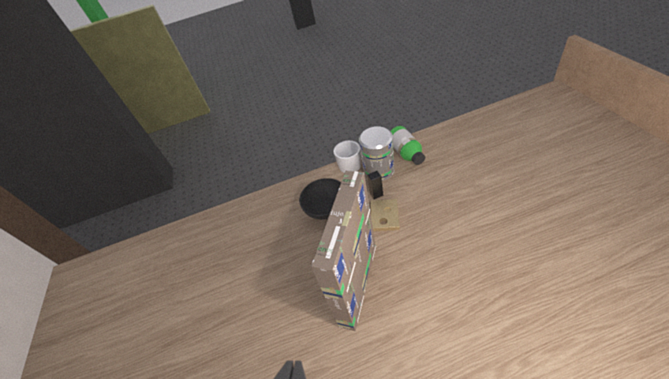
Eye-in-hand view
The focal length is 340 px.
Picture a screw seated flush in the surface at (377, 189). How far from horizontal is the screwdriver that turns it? 0 degrees
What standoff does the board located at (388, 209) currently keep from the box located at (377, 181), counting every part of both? 1.0 cm
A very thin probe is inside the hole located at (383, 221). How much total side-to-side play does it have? 1.8 cm
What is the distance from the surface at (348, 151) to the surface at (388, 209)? 20.3 cm
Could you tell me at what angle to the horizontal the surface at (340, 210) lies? 0 degrees
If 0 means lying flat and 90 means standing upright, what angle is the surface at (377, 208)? 0 degrees
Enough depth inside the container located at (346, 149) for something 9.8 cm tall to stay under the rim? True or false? false
